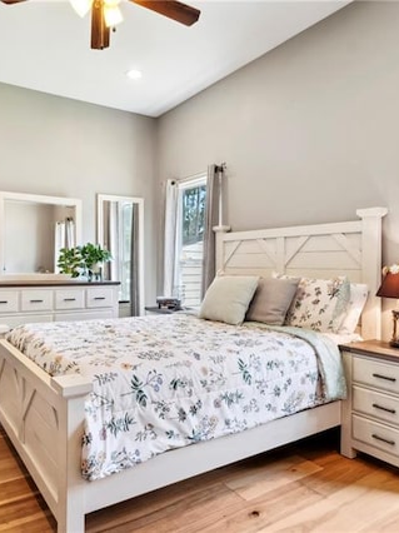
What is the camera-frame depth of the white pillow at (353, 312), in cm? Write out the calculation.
Opposite edges: (361, 283), (344, 334)
Real size across the view ≈ 36.8 cm
Apparent size = √((361 − 344)² + (334 − 283)²) = 54 px
Focal length ≈ 390 px
Depth = focal length × real size ÷ apparent size = 390 × 36.8 ÷ 54 = 265.8 cm
